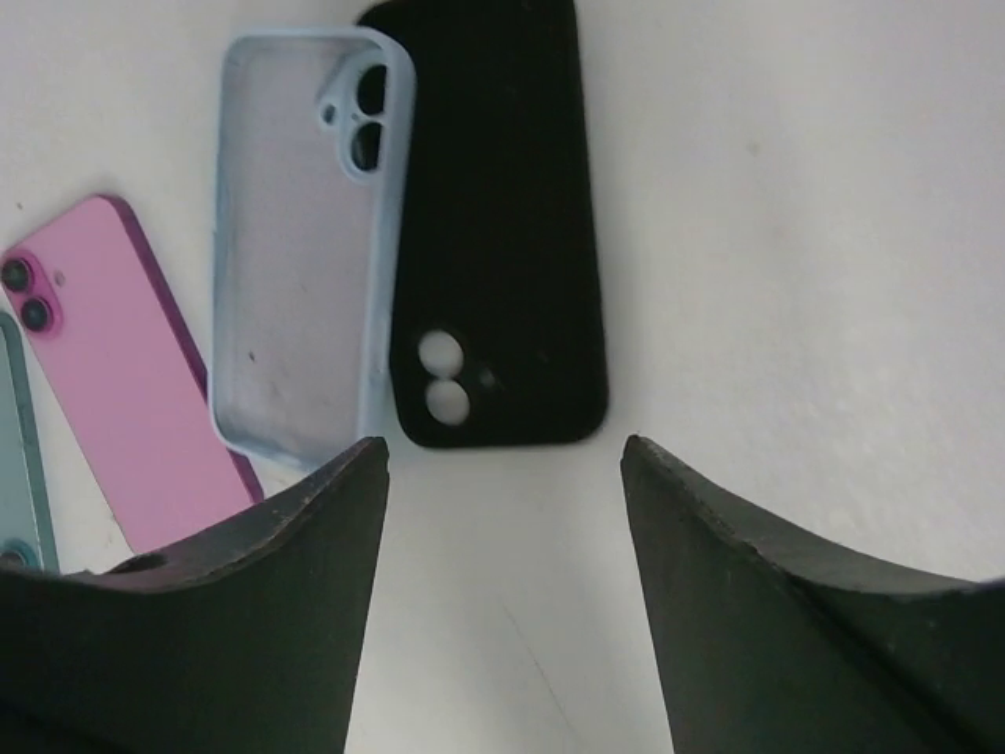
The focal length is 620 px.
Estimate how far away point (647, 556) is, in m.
0.12
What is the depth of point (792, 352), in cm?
19.6
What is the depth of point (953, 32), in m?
0.17
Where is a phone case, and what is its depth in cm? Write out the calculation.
Pixel: (316, 109)
Edge pixels: (301, 467), (320, 32)
Apparent size = √((320 − 301)² + (467 − 32)²) = 435 px
Actual size ≈ 15.9 cm
Depth = focal length × actual size ÷ apparent size = 620 × 15.9 ÷ 435 = 22.7 cm
